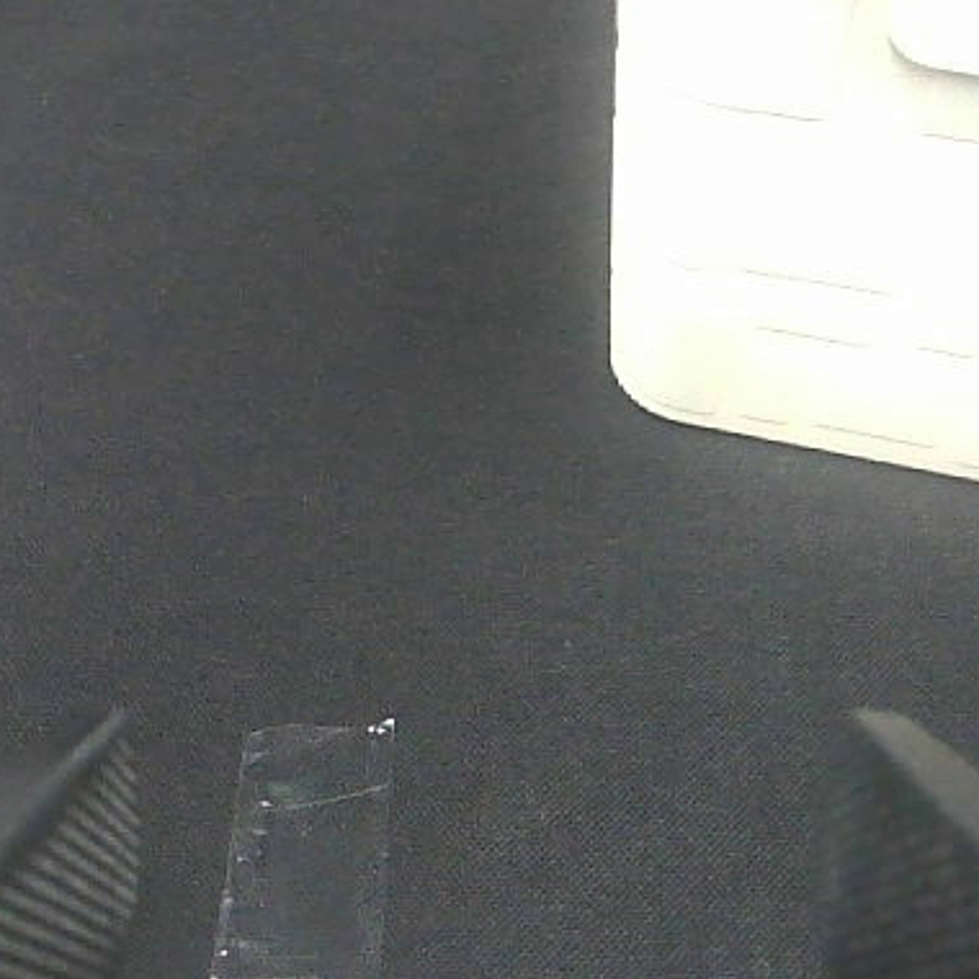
What is the two-direction offset between the gripper axis and the white bin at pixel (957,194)?

0.130 m right and 0.019 m up should do it.

How far should the end effector advance along its axis to be level with the white bin?

0.239 m ahead.

